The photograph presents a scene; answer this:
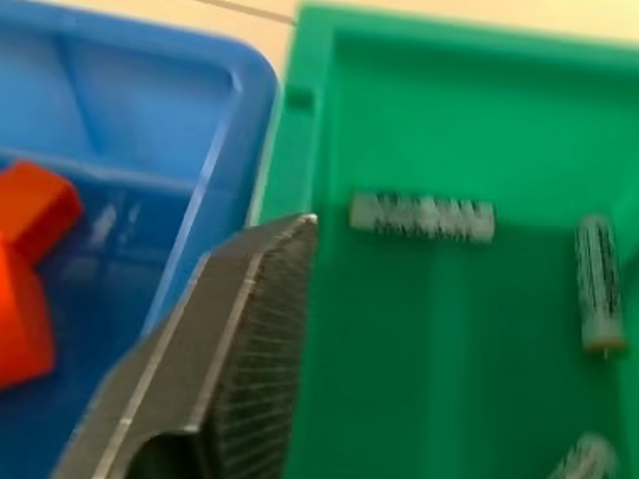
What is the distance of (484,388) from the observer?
203 mm

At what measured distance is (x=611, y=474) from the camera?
0.182 metres

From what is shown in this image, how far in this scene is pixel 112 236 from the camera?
8.64 inches

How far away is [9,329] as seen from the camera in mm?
178

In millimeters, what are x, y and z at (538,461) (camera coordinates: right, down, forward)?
(64, 65, 191)

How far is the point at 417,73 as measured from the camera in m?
0.179

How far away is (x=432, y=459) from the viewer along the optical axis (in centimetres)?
19.3

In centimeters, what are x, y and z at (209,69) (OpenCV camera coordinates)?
(-3.0, -4.6, 18.3)

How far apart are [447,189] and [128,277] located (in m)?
0.105

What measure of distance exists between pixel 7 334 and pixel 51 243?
4.5 centimetres

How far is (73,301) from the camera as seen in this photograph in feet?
0.684

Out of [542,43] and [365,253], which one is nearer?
[542,43]

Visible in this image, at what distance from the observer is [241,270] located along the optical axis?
0.245 ft

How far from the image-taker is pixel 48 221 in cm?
21.1

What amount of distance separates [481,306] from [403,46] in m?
0.091

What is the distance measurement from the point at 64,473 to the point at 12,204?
165 millimetres

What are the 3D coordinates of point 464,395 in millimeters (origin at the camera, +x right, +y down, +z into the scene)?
(44, 47, 202)

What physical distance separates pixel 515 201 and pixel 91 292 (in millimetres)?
138

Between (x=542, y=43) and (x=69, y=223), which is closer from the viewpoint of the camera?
(x=542, y=43)

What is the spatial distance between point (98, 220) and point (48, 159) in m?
0.030
